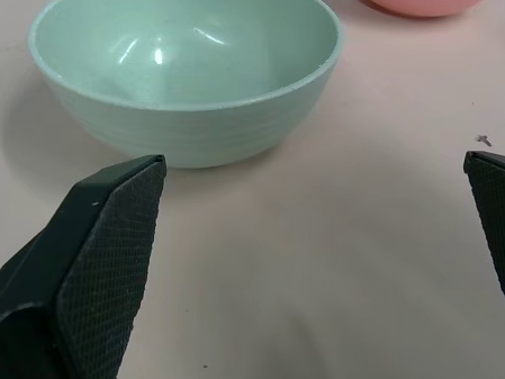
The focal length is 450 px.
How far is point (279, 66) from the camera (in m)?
0.250
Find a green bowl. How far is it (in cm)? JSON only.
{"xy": [186, 61], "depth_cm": 26.5}
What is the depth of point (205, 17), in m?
0.274
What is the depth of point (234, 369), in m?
0.142
